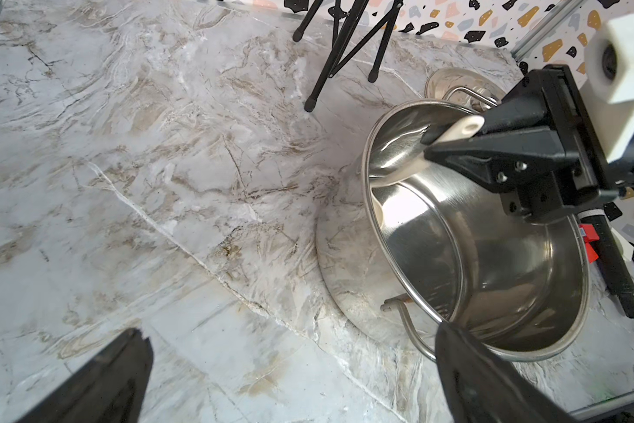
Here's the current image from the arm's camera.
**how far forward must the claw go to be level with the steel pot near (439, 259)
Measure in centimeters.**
About 28.8 cm along the axis.

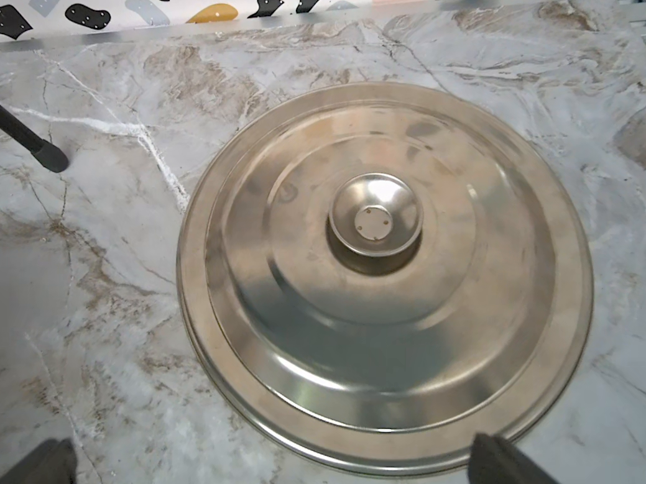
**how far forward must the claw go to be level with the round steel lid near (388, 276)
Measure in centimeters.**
About 15.1 cm along the axis.

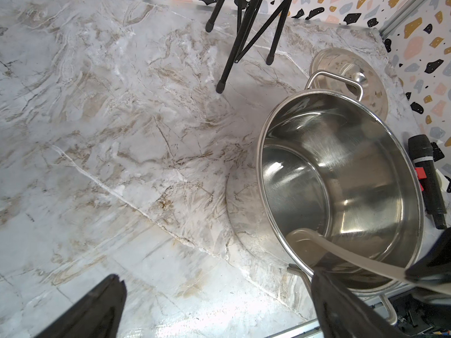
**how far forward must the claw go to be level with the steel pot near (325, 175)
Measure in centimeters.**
About 32.1 cm along the axis.

